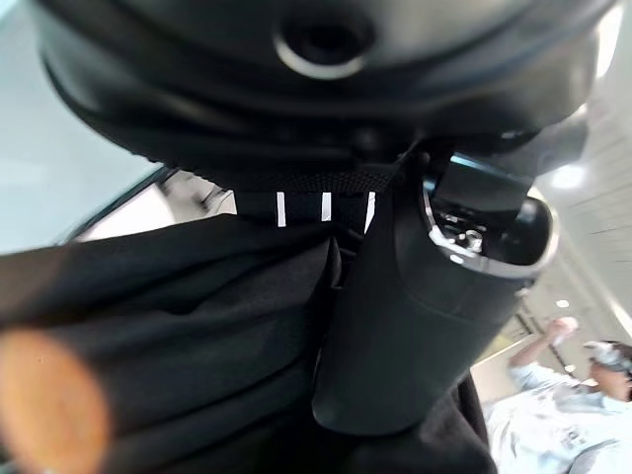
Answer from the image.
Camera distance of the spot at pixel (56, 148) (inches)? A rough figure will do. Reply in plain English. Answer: From where the picture was taken, the spot at pixel (56, 148) is about 8 inches away.
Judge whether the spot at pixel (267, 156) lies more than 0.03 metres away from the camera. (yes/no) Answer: yes
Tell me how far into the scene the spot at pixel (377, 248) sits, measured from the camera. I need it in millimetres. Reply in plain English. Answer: Measured from the camera, the spot at pixel (377, 248) is 73 millimetres away.
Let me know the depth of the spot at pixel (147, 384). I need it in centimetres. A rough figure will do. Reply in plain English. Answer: From where the picture was taken, the spot at pixel (147, 384) is about 8 centimetres away.
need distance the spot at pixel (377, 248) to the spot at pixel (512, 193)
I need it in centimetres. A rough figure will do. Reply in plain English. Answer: In the real scene, the spot at pixel (377, 248) and the spot at pixel (512, 193) are separated by 3 centimetres, point to point.
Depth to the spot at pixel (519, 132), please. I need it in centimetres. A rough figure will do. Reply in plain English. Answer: Measured from the camera, the spot at pixel (519, 132) is 6 centimetres away.
